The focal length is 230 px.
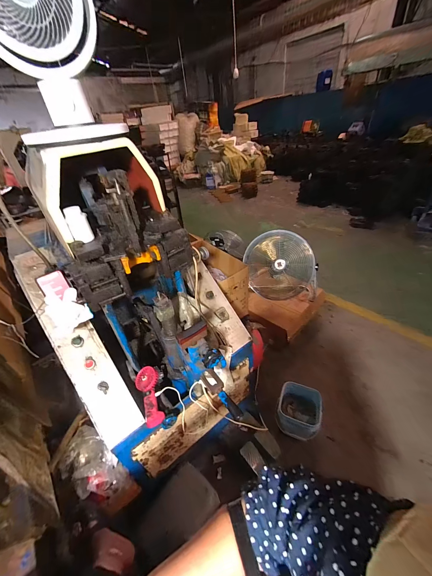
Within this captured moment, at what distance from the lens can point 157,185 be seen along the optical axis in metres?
0.709

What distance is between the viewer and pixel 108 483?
2.804ft

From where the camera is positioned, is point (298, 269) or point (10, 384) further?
point (298, 269)

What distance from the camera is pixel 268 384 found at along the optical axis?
1.644m

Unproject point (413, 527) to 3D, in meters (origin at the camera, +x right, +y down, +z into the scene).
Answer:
(0.140, 0.169, 0.162)

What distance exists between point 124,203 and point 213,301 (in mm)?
560

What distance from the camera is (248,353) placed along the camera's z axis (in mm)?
1056

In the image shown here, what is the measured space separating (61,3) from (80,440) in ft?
4.109

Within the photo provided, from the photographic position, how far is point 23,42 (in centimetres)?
49.6

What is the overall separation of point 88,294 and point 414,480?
178.6 centimetres

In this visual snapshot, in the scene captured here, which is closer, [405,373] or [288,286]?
[405,373]

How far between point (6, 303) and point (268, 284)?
159.5 cm

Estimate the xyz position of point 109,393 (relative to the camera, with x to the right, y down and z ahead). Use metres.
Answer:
(-0.362, 0.357, 0.778)

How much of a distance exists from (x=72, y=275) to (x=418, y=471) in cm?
183.3

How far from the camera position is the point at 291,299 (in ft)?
6.041

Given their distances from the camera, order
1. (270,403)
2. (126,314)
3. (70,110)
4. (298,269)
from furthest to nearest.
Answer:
(298,269) → (270,403) → (126,314) → (70,110)

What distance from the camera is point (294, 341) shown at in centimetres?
163.5

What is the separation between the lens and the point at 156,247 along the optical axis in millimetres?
705

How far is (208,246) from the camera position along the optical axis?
5.251 ft

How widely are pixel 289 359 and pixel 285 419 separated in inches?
18.12

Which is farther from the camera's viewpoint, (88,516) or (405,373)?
(405,373)

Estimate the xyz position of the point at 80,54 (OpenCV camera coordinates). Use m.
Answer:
(-0.325, -0.561, 0.552)

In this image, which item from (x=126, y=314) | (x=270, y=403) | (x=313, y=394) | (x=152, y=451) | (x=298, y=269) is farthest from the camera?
(x=298, y=269)
